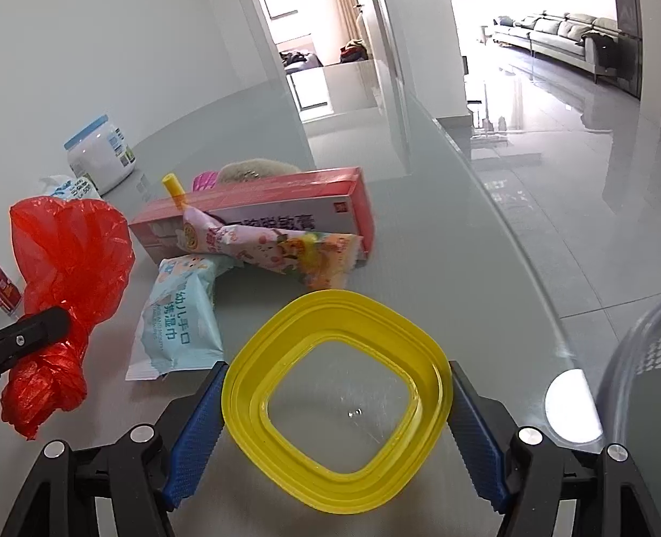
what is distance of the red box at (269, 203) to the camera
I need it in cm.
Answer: roughly 20.0 centimeters
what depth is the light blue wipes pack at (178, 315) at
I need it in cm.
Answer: roughly 18.0 centimeters
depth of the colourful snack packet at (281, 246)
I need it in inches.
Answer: roughly 7.5 inches
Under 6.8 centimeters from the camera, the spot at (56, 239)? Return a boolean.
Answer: false
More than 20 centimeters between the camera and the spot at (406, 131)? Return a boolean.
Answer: true
